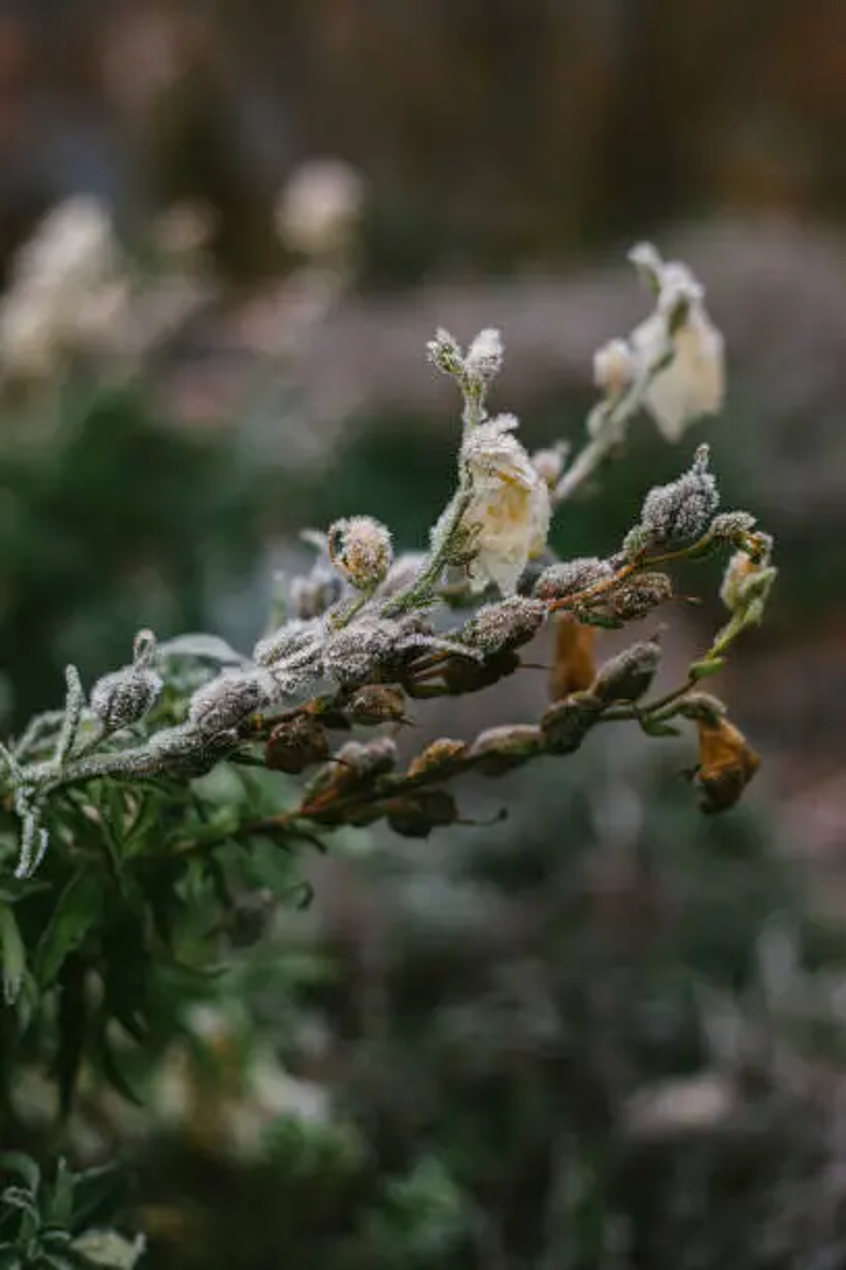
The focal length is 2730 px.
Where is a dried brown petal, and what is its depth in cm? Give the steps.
Location: (724, 764)
Edge pixels: (722, 810), (724, 719)
Size in pixels = √((724 - 722)² + (810 - 719)²) = 91 px
Physical size ≈ 1.4 cm
Distance = focal length · physical size / size in pixels = 2730 · 1.4 / 91 = 42.0 cm
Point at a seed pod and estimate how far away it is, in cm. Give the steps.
Location: (679, 509)
Edge pixels: (641, 548), (710, 472)
Size in pixels = √((710 - 641)² + (548 - 472)²) = 103 px
Physical size ≈ 1.4 cm
Distance = focal length · physical size / size in pixels = 2730 · 1.4 / 103 = 37.1 cm
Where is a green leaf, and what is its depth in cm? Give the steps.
Location: (69, 922)
Edge pixels: (40, 986), (96, 870)
Size in pixels = √((96 - 40)² + (986 - 870)²) = 129 px
Physical size ≈ 1.9 cm
Distance = focal length · physical size / size in pixels = 2730 · 1.9 / 129 = 40.2 cm
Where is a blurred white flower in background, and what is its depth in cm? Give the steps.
Location: (679, 347)
Edge pixels: (654, 247), (681, 436)
Size in pixels = √((681 - 654)² + (436 - 247)²) = 191 px
Physical size ≈ 3.3 cm
Distance = focal length · physical size / size in pixels = 2730 · 3.3 / 191 = 47.2 cm
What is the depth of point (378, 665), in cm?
37.3
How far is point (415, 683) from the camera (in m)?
0.389
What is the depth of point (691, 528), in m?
0.370
